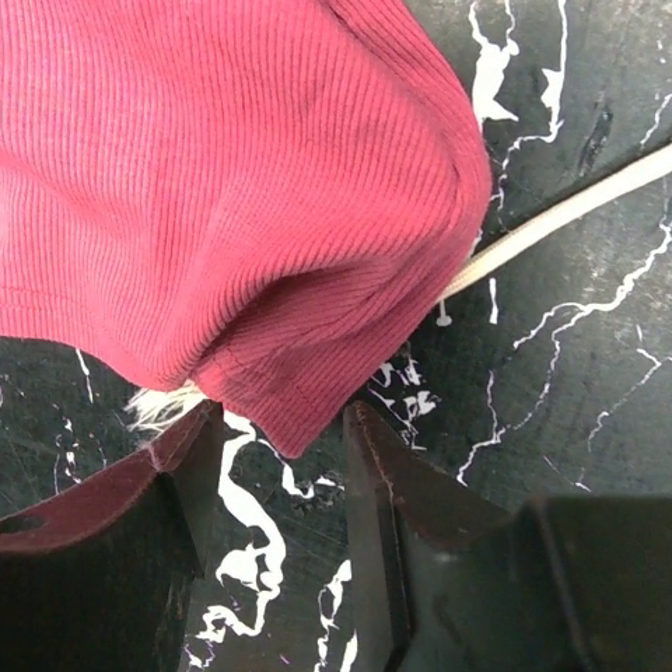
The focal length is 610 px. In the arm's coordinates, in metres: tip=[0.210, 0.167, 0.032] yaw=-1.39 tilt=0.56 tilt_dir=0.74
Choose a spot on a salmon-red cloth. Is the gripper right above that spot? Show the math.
Salmon-red cloth: pixel (179, 175)
Spot straight below the gripper: (292, 394)
Error right in the image ≈ -0.023 m
Error up in the image ≈ 0.055 m
Image right, in the arm's axes = (cos(yaw), sin(yaw)) = (cos(-1.39), sin(-1.39)) = (0.180, -0.984)
Image up, in the arm's axes = (-sin(yaw), cos(yaw)) = (0.984, 0.180)
Move = error right × image right + error up × image up = -0.023 × (0.180, -0.984) + 0.055 × (0.984, 0.180) = (0.050, 0.033) m
New position = tip + move = (0.210, 0.167) + (0.050, 0.033) = (0.260, 0.200) m
Distance to move = √(0.050² + 0.033²) = 0.060 m
Lined up (within 0.02 m)? 0.060 ≥ 0.02, so no
